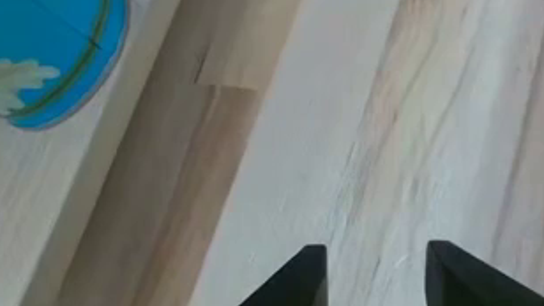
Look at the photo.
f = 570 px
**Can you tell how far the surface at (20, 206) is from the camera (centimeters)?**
20.1 centimeters.

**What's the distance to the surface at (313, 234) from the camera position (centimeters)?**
19.0 centimeters.

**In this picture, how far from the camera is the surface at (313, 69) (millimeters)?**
217 millimeters.

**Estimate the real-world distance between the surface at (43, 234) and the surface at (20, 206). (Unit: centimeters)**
1.8 centimeters.

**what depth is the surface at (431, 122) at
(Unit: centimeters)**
18.3 centimeters.

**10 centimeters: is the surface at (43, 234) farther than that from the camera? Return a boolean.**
True

